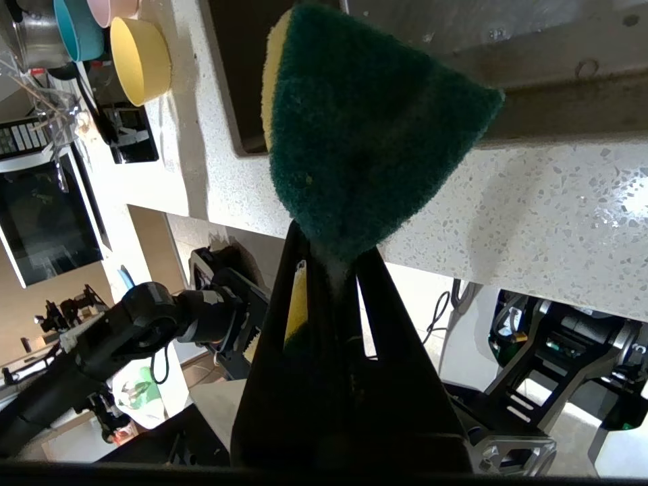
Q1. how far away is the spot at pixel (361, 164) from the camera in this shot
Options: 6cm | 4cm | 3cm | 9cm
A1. 9cm

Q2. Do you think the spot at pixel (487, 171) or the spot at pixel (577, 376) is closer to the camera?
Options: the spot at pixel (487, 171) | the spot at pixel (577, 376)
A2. the spot at pixel (487, 171)

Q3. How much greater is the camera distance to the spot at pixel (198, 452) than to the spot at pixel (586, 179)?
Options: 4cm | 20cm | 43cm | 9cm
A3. 9cm

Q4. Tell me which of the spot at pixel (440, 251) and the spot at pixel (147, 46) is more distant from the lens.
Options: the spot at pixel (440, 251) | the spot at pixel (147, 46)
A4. the spot at pixel (147, 46)

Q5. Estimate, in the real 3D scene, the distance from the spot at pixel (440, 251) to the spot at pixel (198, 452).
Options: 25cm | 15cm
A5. 25cm

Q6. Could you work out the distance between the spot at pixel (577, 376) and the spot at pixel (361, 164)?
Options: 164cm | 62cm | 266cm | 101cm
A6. 101cm

